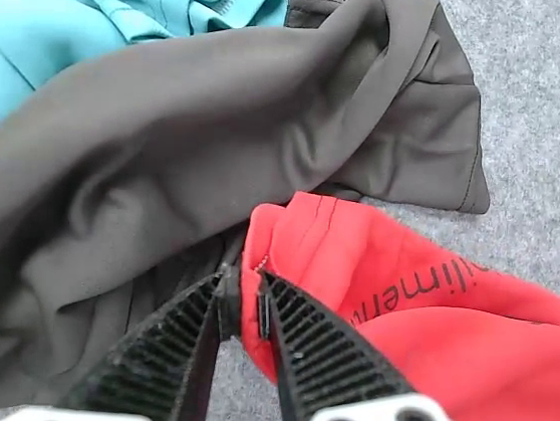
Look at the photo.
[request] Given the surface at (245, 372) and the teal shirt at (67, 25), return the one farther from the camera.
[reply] That's the surface at (245, 372).
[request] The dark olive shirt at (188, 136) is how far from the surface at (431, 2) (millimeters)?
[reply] roughly 136 millimeters
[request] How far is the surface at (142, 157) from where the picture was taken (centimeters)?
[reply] Its depth is about 15.3 centimeters.
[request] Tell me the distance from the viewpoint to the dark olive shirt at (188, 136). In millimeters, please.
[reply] Estimated at 160 millimeters.
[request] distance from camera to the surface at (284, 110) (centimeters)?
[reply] 18.6 centimeters.
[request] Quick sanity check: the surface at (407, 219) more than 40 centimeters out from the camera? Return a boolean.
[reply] false
